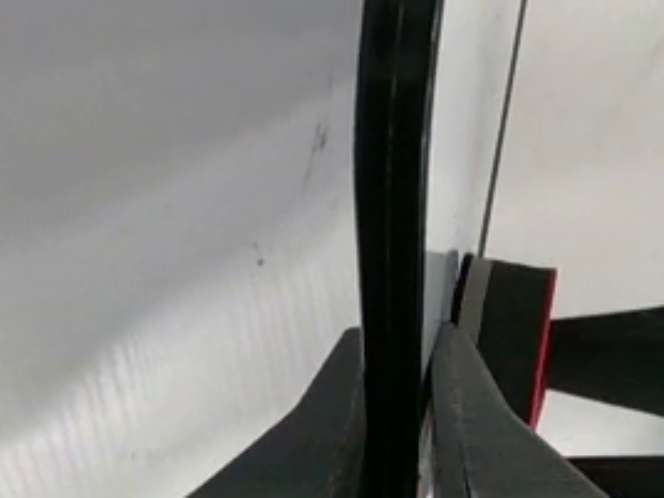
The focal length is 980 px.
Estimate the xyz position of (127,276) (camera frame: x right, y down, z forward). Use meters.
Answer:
(-0.061, 0.008, 0.301)

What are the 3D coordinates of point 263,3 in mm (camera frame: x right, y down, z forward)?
(-22, -80, 319)

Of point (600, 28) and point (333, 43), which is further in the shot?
point (600, 28)

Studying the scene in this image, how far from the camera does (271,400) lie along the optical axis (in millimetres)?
342

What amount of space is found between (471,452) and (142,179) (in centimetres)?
22.2

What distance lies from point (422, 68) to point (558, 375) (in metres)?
0.125

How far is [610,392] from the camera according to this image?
0.195m

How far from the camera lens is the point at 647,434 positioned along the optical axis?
50.6 cm

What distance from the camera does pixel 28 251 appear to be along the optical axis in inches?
11.08

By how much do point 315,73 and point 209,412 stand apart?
0.394 ft

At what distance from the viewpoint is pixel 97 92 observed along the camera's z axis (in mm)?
287

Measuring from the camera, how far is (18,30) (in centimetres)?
27.1

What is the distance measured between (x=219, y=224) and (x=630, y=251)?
24.1 cm

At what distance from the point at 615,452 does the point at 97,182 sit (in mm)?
318

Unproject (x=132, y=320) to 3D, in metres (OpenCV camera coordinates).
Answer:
(-0.060, 0.022, 0.305)

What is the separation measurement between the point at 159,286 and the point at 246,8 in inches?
3.65

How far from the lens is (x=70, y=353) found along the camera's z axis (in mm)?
293

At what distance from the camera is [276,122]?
32.8cm

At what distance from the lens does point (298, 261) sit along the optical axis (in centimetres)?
34.2
